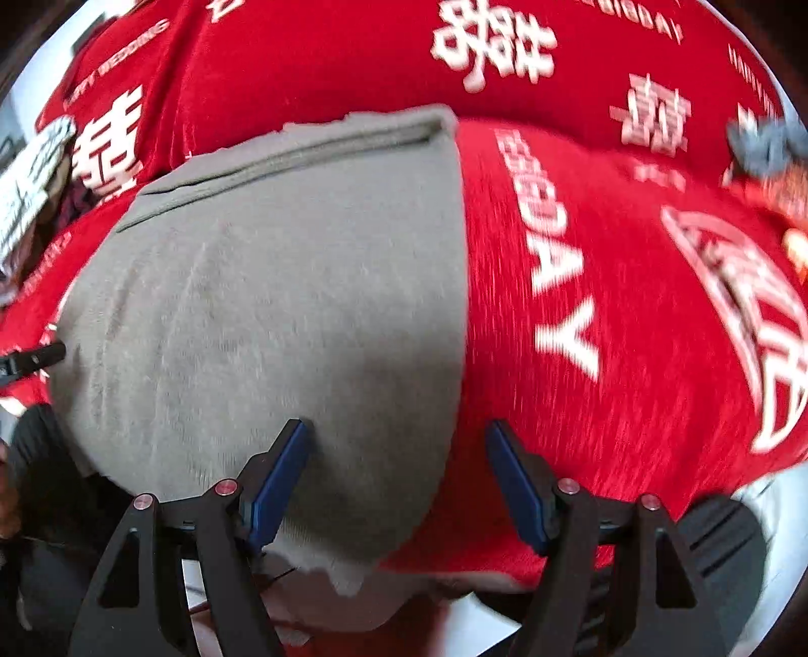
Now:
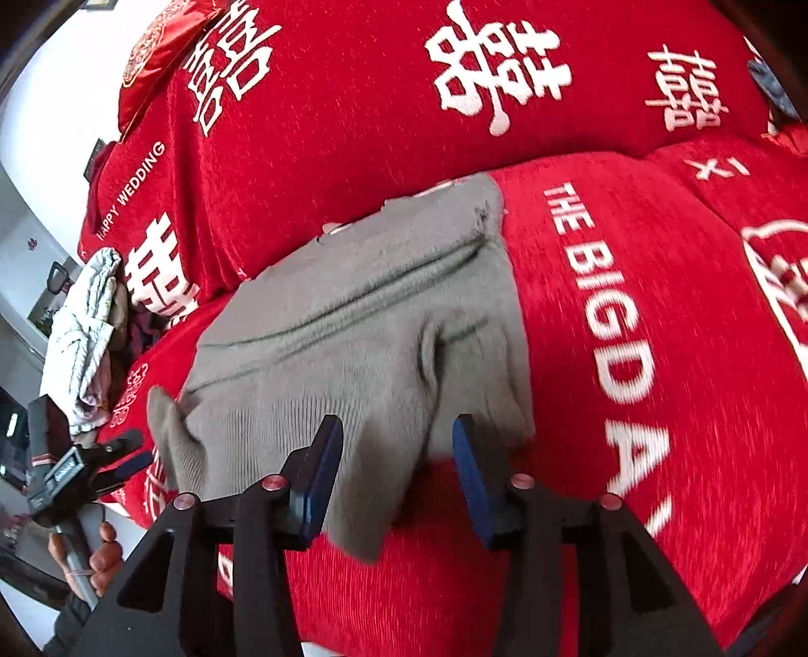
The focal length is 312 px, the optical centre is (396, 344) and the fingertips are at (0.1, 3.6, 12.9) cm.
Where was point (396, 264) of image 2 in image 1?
[359, 128]
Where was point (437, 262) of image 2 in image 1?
[396, 132]
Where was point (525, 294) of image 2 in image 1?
[469, 187]
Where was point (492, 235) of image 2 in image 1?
[447, 129]
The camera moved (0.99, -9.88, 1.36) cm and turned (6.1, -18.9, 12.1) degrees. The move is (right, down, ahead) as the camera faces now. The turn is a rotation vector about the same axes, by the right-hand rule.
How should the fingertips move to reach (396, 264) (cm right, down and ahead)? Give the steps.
Same point in image 1: (359, 128)
Lens distortion: too large to triangulate
Depth by eye ~ 23.4 cm
Right of the camera ~ 0.0 cm
Down from the camera ~ -6.2 cm
Offset = (right, down, depth) - fingertips = (0.0, -6.2, 23.4) - (0.1, 3.6, 12.9) = (-0.1, -9.8, 10.5) cm
Between the fingers? no
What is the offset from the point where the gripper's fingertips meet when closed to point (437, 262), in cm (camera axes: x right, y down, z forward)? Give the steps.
Same point in image 1: (396, 132)
Lens distortion: too large to triangulate
Depth by eye ~ 21.8 cm
Right of the camera ~ 3.0 cm
Down from the camera ~ -6.0 cm
Offset = (right, down, depth) - fingertips = (3.0, -6.0, 21.8) - (0.1, 3.6, 12.9) = (2.9, -9.6, 8.9) cm
Between the fingers? no
